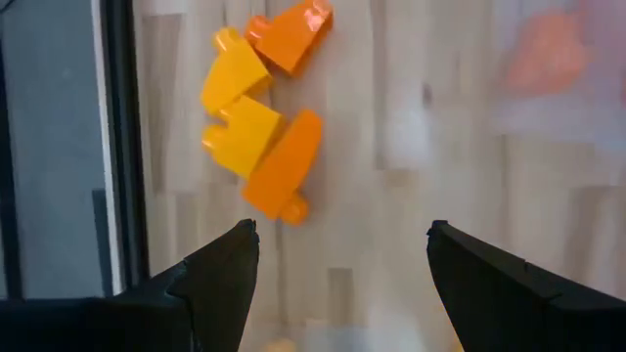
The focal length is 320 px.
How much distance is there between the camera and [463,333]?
0.085 metres

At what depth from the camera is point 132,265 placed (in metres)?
0.316

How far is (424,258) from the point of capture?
0.302m

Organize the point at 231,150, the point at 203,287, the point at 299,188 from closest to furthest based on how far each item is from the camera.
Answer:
the point at 203,287 → the point at 231,150 → the point at 299,188

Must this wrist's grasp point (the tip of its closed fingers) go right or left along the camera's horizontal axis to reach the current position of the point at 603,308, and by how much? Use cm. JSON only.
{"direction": "right", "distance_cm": 3.6}

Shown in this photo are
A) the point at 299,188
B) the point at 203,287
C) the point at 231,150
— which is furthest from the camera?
the point at 299,188

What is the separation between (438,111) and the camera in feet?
0.948

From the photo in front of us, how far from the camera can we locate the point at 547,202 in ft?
0.945

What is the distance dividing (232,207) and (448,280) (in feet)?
0.825

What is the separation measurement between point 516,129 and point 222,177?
10.94 inches

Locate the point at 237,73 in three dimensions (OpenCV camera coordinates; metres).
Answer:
(-0.067, -0.089, 0.269)

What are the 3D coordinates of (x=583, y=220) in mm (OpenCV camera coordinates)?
(245, 38, 287)

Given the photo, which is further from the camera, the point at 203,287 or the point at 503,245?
the point at 503,245

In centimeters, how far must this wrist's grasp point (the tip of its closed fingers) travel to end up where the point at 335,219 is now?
19.7

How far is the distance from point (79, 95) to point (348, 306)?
338 millimetres

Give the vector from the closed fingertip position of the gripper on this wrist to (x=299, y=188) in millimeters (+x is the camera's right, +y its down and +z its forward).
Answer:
(-25, -10, 195)

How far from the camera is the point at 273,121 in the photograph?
0.883 feet

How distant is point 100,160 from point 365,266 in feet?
0.934

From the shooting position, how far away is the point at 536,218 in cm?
29.0

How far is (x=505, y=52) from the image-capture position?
280 millimetres

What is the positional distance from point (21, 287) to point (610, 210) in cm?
60.0

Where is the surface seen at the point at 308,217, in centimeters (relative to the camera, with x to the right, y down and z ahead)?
(-0.7, 3.7, 30.7)

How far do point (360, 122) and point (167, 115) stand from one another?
0.613ft

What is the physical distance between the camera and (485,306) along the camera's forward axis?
7.5cm

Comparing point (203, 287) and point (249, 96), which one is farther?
point (249, 96)

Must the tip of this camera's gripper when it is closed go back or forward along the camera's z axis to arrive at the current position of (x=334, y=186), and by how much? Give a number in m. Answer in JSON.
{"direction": "forward", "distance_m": 0.193}
